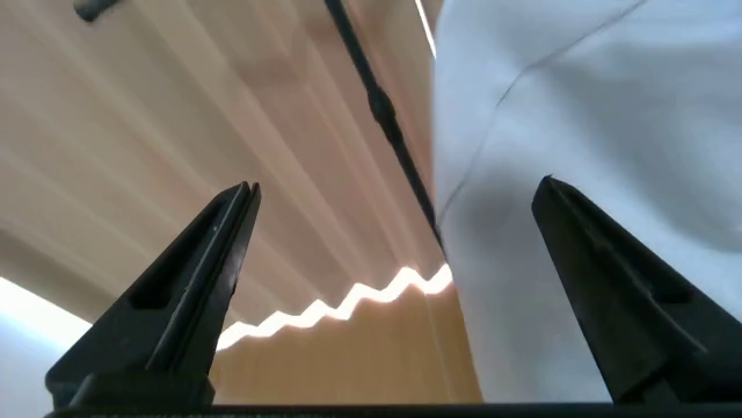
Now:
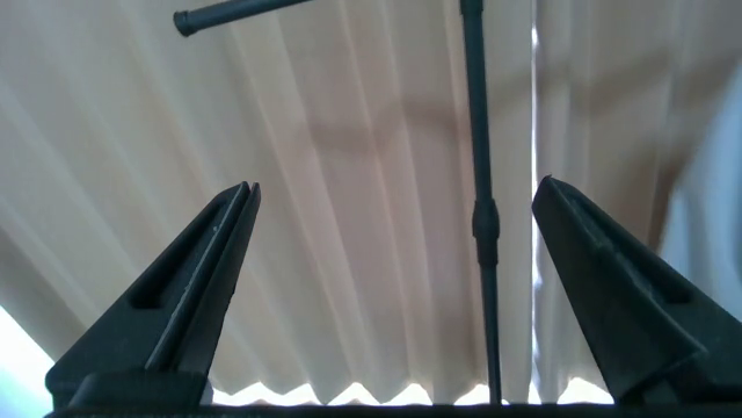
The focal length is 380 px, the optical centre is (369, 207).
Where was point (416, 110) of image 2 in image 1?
[317, 29]
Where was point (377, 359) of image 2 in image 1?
[366, 257]
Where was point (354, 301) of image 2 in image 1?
[328, 213]
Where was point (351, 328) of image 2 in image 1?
[335, 236]
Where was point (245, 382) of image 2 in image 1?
[266, 313]
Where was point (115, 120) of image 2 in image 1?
[68, 113]
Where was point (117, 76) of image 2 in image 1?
[53, 73]
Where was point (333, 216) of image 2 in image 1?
[283, 144]
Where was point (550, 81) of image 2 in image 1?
out of view
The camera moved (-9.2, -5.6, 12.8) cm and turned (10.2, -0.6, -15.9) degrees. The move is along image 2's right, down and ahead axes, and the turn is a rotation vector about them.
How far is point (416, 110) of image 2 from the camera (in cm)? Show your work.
In image 1: (317, 29)
Lens distortion: small
Corrected for the turn = (317, 29) rotated by (-10.2, 0.6, 15.9) degrees = (363, 99)
Parallax in x = 363 − 416 = -53 px
Pixels from centre = 363 − 369 = -6 px
Depth = (focal length × move right − pixels from centre × move ahead) / parallax = (380 × (-9.2) − (-6) × 12.8) / (-53) = (-3496 − (-76.8)) / (-53) = -3419.2 / (-53) = 64.5 cm
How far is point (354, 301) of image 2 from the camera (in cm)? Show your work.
In image 1: (328, 213)
Lens distortion: small
Corrected for the turn = (328, 213) rotated by (-10.2, 0.6, 15.9) degrees = (322, 269)
Parallax in x = 322 − 354 = -32 px
Pixels from centre = 322 − 369 = -47 px
Depth = (focal length × move right − pixels from centre × move ahead) / parallax = (380 × (-9.2) − (-47) × 12.8) / (-32) = (-3496 − (-601.6)) / (-32) = -2894.4 / (-32) = 90.5 cm
